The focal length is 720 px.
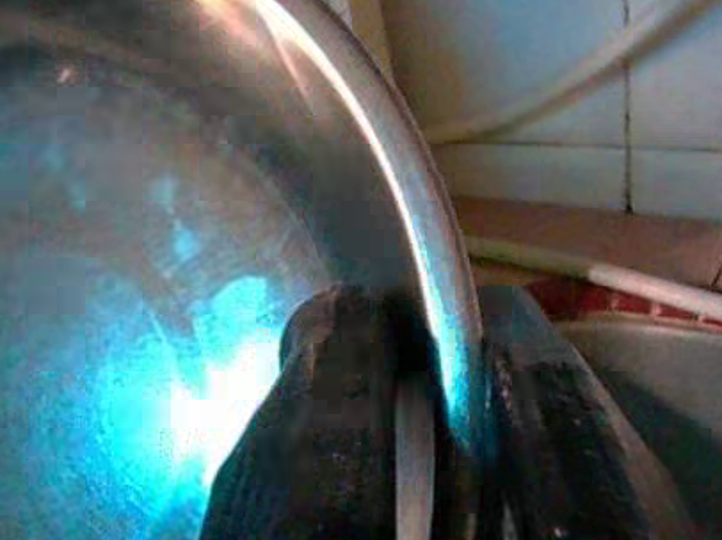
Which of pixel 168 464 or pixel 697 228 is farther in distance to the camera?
pixel 697 228

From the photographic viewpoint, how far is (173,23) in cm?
11.4

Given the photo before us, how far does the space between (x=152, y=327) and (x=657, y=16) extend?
0.291 meters

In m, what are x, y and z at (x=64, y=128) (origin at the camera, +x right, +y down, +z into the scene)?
(-0.056, -0.026, 0.135)

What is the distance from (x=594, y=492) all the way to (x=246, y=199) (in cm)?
8.2

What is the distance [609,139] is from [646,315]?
0.107 meters

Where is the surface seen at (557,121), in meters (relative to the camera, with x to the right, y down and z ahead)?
(0.106, -0.080, 0.386)

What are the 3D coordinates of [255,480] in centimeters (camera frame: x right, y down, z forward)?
(-0.9, 1.9, 6.3)

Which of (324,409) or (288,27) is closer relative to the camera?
(324,409)

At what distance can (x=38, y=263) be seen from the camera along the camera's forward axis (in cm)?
13.7

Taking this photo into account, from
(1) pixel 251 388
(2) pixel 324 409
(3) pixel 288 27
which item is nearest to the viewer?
(2) pixel 324 409

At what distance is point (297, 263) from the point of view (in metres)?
0.121

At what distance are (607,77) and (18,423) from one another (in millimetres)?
318

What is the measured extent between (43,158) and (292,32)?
0.067 m

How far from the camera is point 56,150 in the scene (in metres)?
0.136

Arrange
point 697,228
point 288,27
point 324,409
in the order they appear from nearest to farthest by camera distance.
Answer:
point 324,409 → point 288,27 → point 697,228

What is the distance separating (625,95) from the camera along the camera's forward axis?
358 millimetres

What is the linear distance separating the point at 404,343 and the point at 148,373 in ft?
0.192

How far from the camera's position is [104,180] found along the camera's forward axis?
0.134m

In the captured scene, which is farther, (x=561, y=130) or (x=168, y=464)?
(x=561, y=130)

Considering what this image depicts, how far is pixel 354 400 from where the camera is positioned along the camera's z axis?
69mm

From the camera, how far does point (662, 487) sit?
0.064m

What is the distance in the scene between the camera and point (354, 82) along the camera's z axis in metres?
0.090
